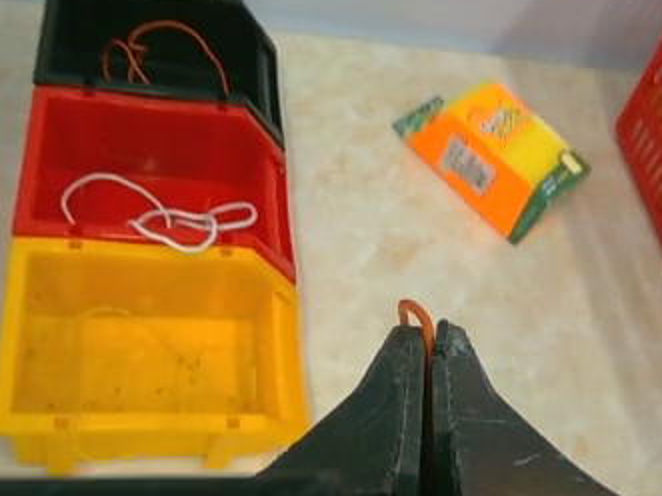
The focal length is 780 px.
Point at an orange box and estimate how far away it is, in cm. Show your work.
Location: (507, 163)
Opposite edges: (454, 186), (529, 109)
Size in the image = sqrt((529 - 454)^2 + (186 - 109)^2) = 107 px
Physical size ≈ 9.5 cm
Distance from the camera = focal length * physical size / size in the image = 780 * 9.5 / 107 = 69.3 cm
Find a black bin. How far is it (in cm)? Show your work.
Location: (93, 13)
Opposite edges: (45, 17), (276, 75)
Size in the image = sqrt((276 - 45)^2 + (75 - 17)^2) = 238 px
Physical size ≈ 17.6 cm
Distance from the camera = focal length * physical size / size in the image = 780 * 17.6 / 238 = 57.7 cm
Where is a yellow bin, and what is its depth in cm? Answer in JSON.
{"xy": [139, 349], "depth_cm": 51.7}
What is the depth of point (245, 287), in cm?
51.9
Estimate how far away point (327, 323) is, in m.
0.58
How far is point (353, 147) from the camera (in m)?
0.69
